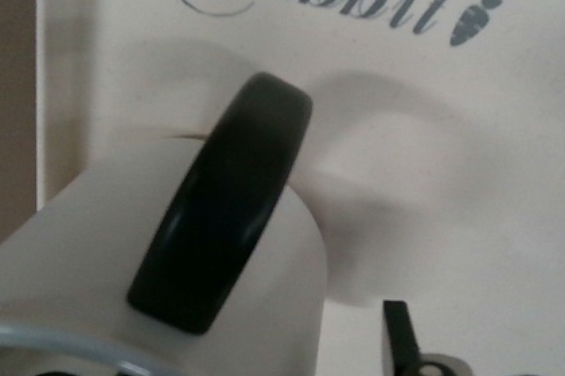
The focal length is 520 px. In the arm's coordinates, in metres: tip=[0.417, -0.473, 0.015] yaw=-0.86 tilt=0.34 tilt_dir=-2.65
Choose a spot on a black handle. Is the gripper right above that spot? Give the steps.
Black handle: pixel (217, 216)
Where the gripper would land: (311, 304)
Error right in the picture ≈ -0.003 m
Error up in the picture ≈ 0.079 m
Picture right, in the arm's axes = (cos(yaw), sin(yaw)) = (cos(-0.86), sin(-0.86)) = (0.652, -0.758)
Picture up, in the arm's axes = (-sin(yaw), cos(yaw)) = (0.758, 0.652)
Move = error right · picture right + error up · picture up = -0.003 · (0.652, -0.758) + 0.079 · (0.758, 0.652) = (0.058, 0.054) m
Target = tip + move = (0.417, -0.473) + (0.058, 0.054) = (0.475, -0.419) m
Distance to move = √(0.058² + 0.054²) = 0.079 m
Lined up (within 0.02 m)? 0.079 ≥ 0.02, so no
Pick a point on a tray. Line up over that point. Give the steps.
Tray: pixel (513, 10)
Where the gripper would land: (311, 304)
Error right in the picture ≈ 0.057 m
Error up in the picture ≈ 0.101 m
Picture right, in the arm's axes = (cos(yaw), sin(yaw)) = (cos(-0.86), sin(-0.86)) = (0.652, -0.758)
Picture up, in the arm's axes = (-sin(yaw), cos(yaw)) = (0.758, 0.652)
Move = error right · picture right + error up · picture up = 0.057 · (0.652, -0.758) + 0.101 · (0.758, 0.652) = (0.114, 0.023) m
Target = tip + move = (0.417, -0.473) + (0.114, 0.023) = (0.531, -0.450) m
Distance to move = √(0.114² + 0.023²) = 0.116 m
Already lined up (within 0.02 m)? 0.116 ≥ 0.02, so no
